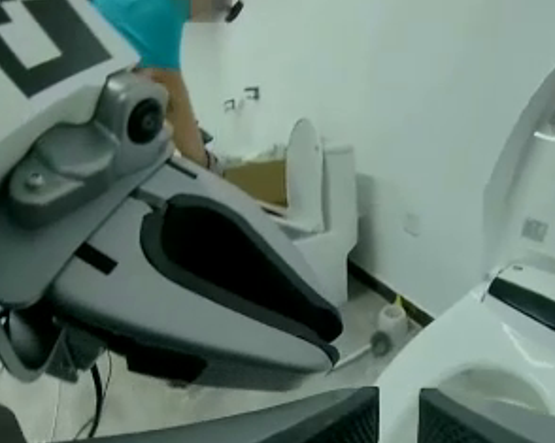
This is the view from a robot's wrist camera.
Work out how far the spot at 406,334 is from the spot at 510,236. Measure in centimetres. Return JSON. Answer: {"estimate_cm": 72.6}
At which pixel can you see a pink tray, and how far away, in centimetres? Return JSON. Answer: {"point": null, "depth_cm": null}
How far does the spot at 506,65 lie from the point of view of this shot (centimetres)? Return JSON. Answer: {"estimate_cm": 50.6}
